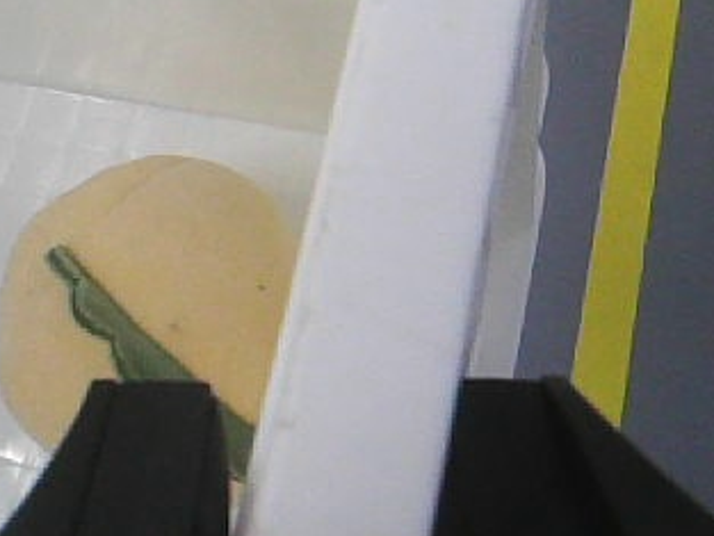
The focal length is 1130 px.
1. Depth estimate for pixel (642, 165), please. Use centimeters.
120.0 cm
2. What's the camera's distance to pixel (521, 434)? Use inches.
4.1 in
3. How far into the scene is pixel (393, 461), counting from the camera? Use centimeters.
9.9 cm
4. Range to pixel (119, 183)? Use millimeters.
307 mm
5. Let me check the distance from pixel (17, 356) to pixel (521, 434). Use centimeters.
22.0 cm
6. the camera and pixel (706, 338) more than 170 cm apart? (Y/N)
N
